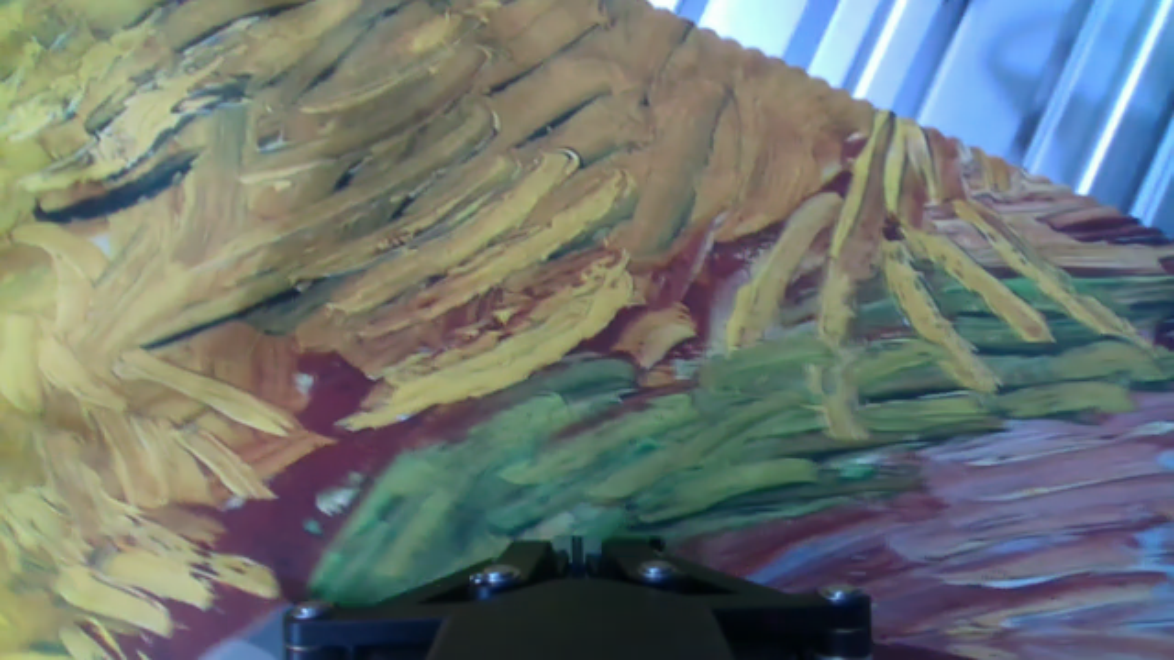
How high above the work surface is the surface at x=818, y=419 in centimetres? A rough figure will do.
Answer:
0
